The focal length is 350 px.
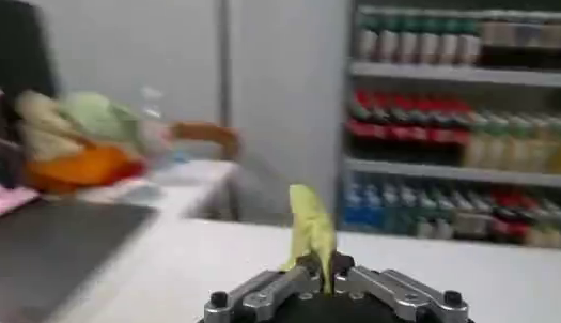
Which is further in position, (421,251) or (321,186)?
(321,186)

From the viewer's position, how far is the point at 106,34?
2042 mm

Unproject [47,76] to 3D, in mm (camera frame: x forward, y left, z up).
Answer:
(1024, 643, 234)

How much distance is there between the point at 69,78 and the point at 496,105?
90.73 inches

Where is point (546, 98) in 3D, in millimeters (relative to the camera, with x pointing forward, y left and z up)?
(1501, -1191, 281)

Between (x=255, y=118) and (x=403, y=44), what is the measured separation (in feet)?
3.132

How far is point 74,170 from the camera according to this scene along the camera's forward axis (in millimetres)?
826

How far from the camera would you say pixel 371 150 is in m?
1.379

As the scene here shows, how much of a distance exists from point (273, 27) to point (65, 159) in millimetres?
1317

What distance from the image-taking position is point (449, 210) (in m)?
1.338

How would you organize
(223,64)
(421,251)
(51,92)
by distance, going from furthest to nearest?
(223,64) > (51,92) > (421,251)

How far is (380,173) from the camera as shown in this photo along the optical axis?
1585 millimetres

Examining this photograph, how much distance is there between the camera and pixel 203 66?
1.976 meters

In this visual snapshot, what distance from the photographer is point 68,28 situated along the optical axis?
2074 millimetres

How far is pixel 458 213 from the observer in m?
1.336

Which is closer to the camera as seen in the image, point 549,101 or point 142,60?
point 549,101

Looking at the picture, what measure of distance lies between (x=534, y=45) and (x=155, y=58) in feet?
5.894

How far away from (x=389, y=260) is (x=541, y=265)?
0.258 m

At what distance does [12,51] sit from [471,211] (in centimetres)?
154.4

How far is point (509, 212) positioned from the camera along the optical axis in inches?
50.93

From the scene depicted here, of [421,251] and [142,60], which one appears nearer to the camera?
[421,251]

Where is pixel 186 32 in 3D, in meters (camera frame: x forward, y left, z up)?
(1.950, 0.500, 0.690)

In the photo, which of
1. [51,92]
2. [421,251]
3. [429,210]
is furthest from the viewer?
[429,210]
